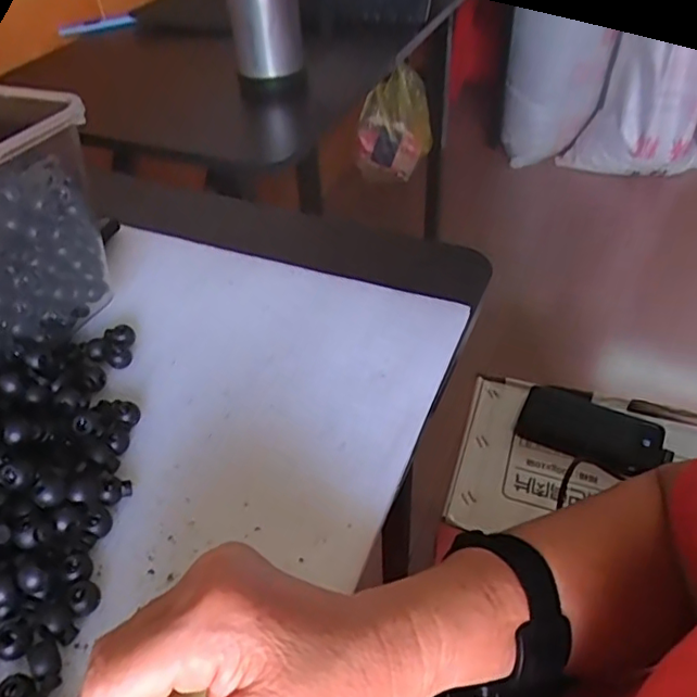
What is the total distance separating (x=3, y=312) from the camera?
1.179 ft

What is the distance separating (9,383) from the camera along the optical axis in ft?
1.156

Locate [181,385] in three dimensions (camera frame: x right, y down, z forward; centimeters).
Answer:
(-10.8, 2.4, 39.8)

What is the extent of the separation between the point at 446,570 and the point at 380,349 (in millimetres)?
162

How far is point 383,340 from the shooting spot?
1.368ft

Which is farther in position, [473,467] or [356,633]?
[473,467]

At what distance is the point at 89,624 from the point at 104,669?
0.303 feet

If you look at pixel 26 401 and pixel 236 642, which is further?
pixel 26 401

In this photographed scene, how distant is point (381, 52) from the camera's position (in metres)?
0.851

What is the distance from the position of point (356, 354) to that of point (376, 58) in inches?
23.89

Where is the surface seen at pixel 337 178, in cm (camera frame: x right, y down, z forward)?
(-2.4, -35.1, 127.3)

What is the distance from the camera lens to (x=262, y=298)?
0.457 metres

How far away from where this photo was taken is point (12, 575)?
0.283m

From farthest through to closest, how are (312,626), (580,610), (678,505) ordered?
(678,505)
(580,610)
(312,626)

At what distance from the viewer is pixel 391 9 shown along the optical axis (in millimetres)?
820

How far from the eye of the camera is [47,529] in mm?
297

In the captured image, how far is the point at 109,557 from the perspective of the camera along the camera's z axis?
313mm

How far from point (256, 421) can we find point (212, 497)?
5.7 cm

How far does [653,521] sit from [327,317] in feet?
0.781

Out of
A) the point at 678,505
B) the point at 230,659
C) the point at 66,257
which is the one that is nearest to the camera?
the point at 230,659

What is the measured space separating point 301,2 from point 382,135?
1.792ft

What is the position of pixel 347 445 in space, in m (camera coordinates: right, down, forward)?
(0.000, 0.057, 0.361)
